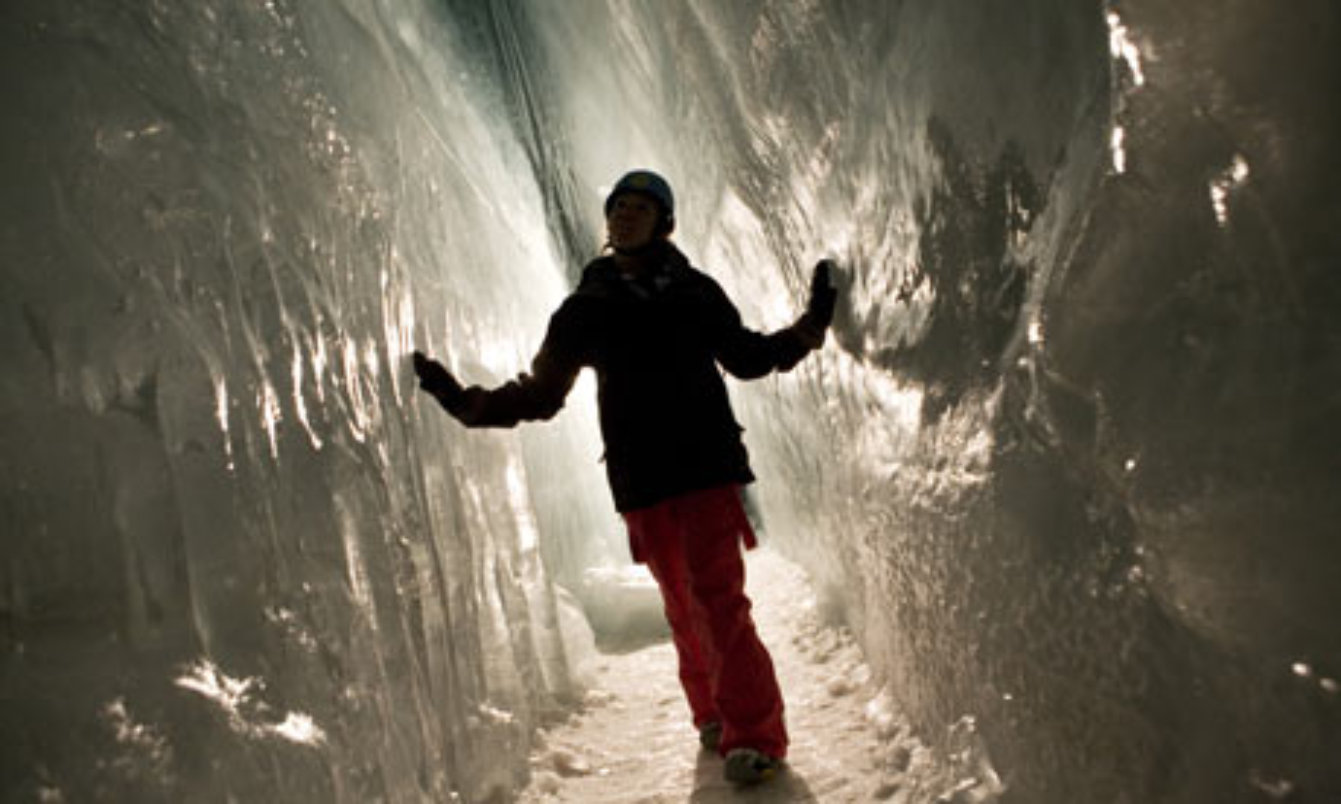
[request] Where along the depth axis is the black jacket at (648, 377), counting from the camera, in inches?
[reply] Its depth is about 126.3 in.
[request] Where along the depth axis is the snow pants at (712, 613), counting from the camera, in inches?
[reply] Its depth is about 119.6 in.
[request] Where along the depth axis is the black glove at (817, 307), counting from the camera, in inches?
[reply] Its depth is about 123.9 in.
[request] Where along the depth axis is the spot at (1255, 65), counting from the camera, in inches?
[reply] Its depth is about 59.2 in.
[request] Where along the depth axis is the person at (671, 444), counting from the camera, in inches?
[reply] Its depth is about 123.2 in.
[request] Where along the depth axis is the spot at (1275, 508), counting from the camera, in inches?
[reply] Its depth is about 61.2 in.
